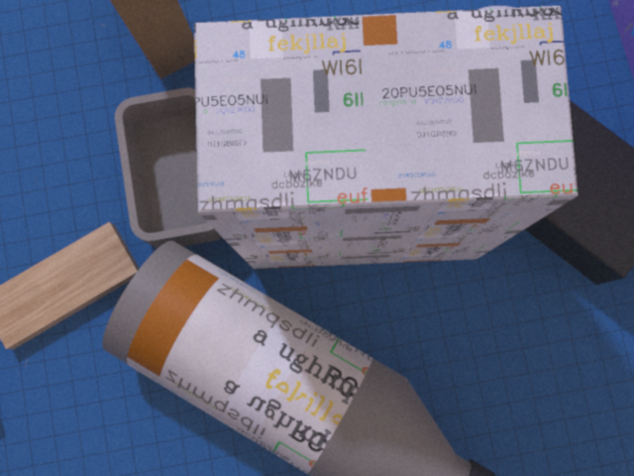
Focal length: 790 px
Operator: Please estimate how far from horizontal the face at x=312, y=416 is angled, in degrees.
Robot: 9 deg
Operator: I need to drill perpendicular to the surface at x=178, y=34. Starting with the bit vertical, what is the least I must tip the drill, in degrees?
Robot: 90 deg
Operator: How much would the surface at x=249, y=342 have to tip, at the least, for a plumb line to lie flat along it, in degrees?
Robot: 74 deg
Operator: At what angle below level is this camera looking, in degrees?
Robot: 82 deg
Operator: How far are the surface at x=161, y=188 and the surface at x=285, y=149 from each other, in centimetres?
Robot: 20.6 centimetres
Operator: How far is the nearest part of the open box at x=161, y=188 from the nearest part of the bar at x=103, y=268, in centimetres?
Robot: 1.2 centimetres
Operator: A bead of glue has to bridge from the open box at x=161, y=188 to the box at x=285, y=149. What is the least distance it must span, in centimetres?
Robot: 1.2 centimetres
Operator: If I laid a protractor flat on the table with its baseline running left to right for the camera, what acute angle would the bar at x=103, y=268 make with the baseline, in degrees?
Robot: 31 deg
